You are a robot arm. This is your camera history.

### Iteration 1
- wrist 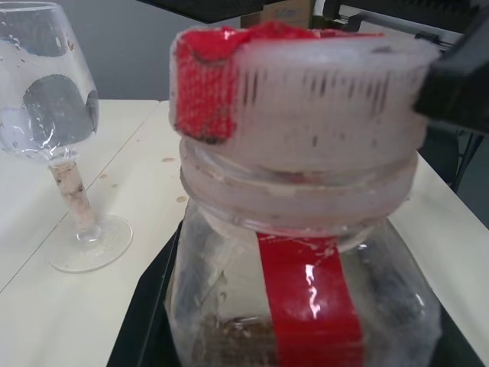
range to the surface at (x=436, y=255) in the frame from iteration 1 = 249 millimeters.

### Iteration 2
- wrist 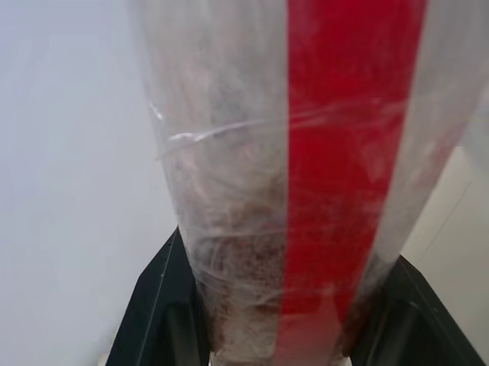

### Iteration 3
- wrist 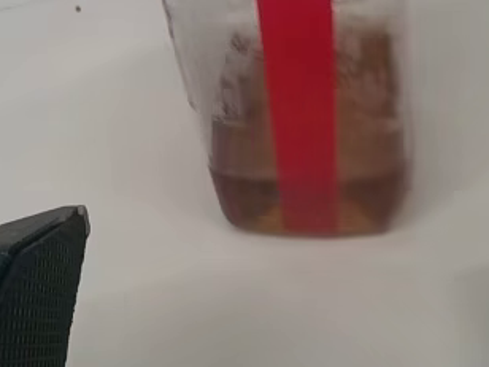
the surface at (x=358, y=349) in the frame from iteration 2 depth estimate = 69 millimeters.
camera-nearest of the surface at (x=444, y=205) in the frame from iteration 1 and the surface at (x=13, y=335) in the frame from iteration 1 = The surface at (x=13, y=335) in the frame from iteration 1.
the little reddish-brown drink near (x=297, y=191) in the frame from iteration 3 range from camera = 136 millimeters.
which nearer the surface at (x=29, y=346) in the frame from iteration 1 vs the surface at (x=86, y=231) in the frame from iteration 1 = The surface at (x=29, y=346) in the frame from iteration 1.
